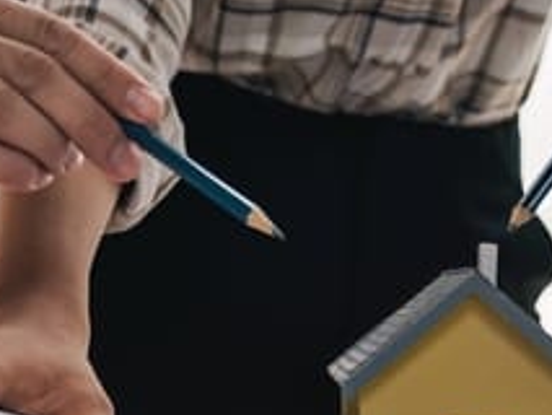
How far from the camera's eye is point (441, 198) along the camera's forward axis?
1.10m

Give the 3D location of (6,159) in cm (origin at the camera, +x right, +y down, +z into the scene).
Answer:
(-13, -2, 68)

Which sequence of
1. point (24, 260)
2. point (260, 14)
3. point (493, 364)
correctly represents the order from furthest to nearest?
point (260, 14), point (24, 260), point (493, 364)

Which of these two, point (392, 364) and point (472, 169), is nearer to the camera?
point (392, 364)

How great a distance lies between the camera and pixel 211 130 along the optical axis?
107 centimetres

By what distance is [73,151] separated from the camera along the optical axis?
2.25 feet

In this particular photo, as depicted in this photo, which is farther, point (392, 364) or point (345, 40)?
point (345, 40)

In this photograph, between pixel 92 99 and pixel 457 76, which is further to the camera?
pixel 457 76

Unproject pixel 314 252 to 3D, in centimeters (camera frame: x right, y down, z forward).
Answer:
(3, 4, 108)

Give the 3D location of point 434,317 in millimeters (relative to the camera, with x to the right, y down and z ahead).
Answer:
(73, 51, 622)

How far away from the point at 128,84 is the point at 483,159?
54 cm

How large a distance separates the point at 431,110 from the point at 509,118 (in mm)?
105

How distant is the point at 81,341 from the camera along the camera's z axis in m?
0.82

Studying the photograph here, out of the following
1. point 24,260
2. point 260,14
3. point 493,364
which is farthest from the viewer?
point 260,14

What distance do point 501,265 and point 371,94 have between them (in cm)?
18

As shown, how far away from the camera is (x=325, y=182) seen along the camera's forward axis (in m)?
1.07

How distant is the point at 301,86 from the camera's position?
107cm

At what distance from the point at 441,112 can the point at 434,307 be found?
0.51 metres

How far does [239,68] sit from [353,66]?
0.29 ft

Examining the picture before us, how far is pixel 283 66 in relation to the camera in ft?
3.45

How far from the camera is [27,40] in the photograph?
0.66 meters

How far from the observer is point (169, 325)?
3.51 feet

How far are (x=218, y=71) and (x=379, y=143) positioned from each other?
141 millimetres
